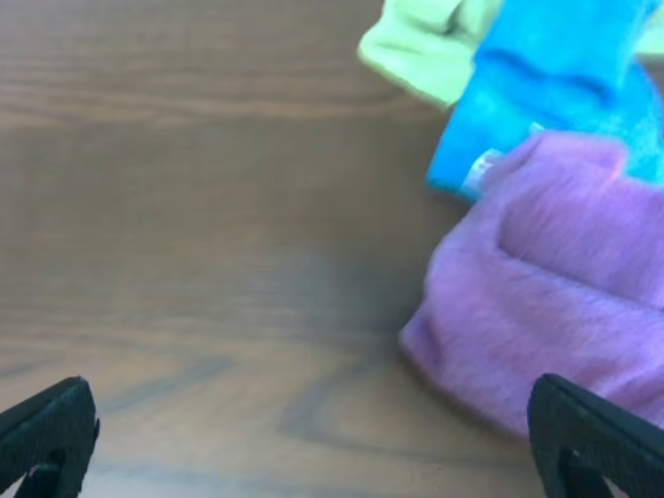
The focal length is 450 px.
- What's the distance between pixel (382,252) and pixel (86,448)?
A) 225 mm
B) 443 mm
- A) 225 mm
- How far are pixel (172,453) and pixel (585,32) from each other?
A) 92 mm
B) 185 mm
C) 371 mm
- C) 371 mm
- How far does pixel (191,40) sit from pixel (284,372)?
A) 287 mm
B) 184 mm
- A) 287 mm
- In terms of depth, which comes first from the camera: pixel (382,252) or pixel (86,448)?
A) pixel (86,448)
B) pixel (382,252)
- A) pixel (86,448)
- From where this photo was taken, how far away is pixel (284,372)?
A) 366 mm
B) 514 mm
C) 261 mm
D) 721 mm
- C) 261 mm
